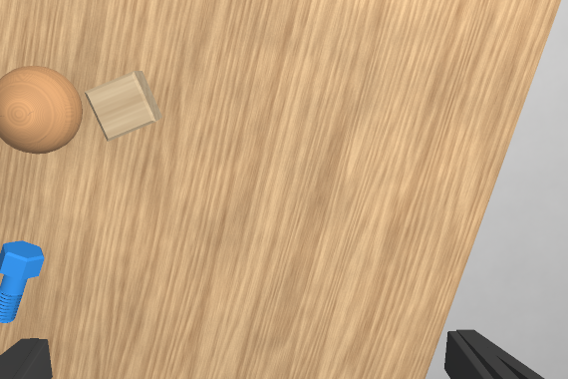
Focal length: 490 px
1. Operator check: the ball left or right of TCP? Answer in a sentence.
Relative to the end effector, the ball falls on the left.
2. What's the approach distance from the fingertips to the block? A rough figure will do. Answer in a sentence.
The gripper's remaining advance to be level with the block is 114mm.
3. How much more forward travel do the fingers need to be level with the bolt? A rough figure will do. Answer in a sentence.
The fingertips would come level with the bolt after a forward move of 116mm.
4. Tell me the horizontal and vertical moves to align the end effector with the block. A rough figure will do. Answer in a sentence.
The sideways and vertical offset from the gripper's axis to the block is 53mm to the left and 48mm up.
